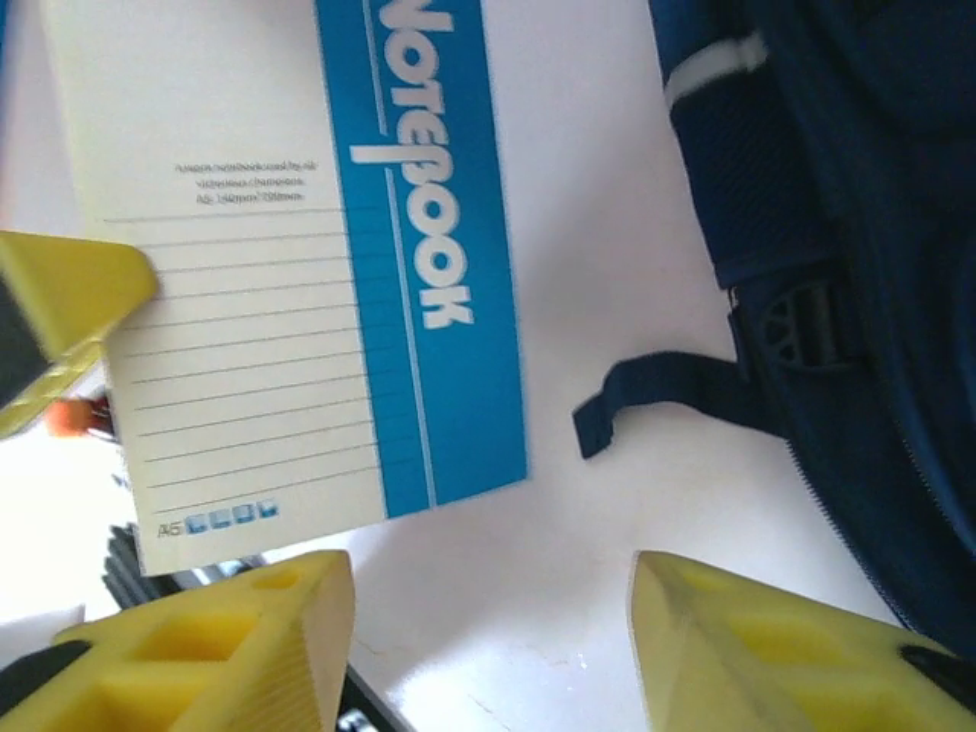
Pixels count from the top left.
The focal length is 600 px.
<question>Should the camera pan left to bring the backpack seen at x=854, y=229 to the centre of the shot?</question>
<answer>No.</answer>
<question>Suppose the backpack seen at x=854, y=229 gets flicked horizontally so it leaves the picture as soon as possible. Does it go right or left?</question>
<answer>Right.</answer>
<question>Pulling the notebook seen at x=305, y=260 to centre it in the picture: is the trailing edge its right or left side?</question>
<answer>Left.</answer>
